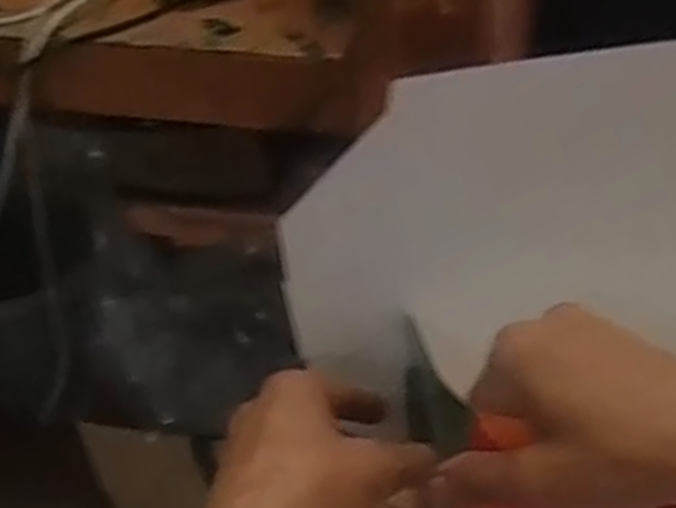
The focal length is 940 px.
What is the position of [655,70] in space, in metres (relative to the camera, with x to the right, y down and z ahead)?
(0.142, -0.082, 0.444)

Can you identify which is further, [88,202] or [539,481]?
[88,202]

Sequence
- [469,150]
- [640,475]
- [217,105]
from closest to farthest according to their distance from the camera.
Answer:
1. [640,475]
2. [469,150]
3. [217,105]

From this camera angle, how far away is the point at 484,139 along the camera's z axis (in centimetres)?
46.5

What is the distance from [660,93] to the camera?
17.69 inches

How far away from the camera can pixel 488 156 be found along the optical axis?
18.48 inches

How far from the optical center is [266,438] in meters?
0.39

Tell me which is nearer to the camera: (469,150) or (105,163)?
(469,150)

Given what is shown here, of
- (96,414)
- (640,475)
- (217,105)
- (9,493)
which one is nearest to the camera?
(640,475)

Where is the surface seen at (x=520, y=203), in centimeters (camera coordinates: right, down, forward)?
(9.0, -2.4, 47.9)

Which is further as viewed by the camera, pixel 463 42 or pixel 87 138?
pixel 87 138

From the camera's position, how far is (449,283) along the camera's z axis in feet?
1.61

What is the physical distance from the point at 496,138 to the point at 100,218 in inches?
26.40

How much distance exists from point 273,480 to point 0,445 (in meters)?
0.99

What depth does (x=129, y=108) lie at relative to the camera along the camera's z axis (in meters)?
0.63

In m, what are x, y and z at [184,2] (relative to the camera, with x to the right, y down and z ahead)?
(-0.105, -0.170, 0.642)

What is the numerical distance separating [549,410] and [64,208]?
2.501 ft

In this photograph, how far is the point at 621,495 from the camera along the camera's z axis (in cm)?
33.2

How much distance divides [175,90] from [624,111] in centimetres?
29.3

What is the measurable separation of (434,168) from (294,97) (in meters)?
0.16

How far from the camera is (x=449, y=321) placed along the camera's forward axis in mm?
497

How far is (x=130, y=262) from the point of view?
1.06 meters

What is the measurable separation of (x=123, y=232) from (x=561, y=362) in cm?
77.4
